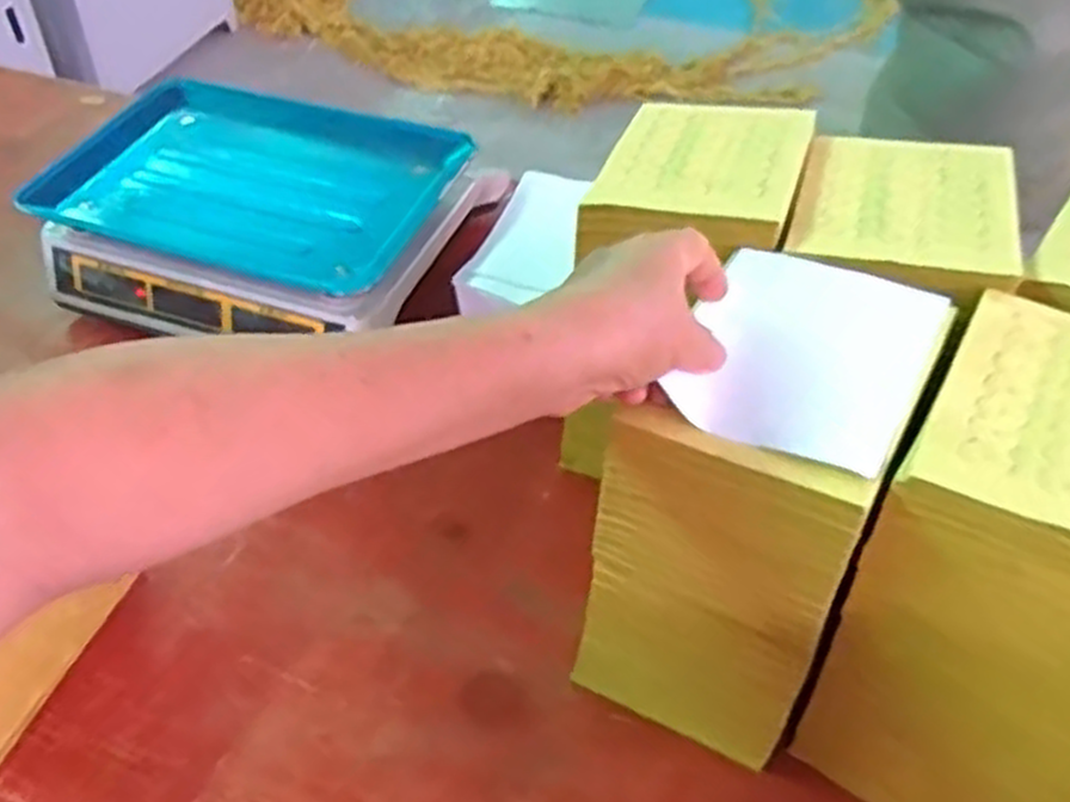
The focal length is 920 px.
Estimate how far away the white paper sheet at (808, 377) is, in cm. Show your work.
Opposite edges: (693, 311), (928, 379)
Real size ≈ 12.2 cm
Size in the image = √((928 - 693)² + (379 - 311)²) = 245 px
Depth = focal length · real size / size in the image = 920 · 12.2 / 245 = 45.8 cm
